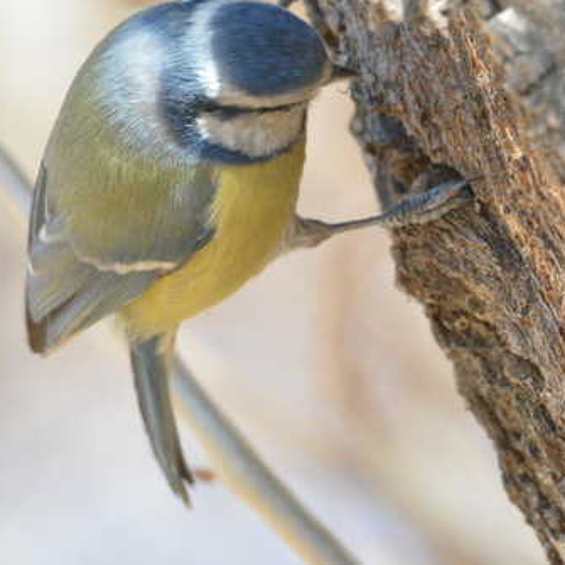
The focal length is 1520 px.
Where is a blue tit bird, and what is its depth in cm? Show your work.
Pixel: (177, 181)
Opposite edges: (46, 353), (269, 4)
Span in the image = √((269 - 46)² + (353 - 4)²) = 414 px
Physical span ≈ 8.0 cm
Distance = focal length · physical span / span in the image = 1520 · 8.0 / 414 = 29.4 cm
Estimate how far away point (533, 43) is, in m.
0.193
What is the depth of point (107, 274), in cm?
30.6
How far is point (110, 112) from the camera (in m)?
0.292
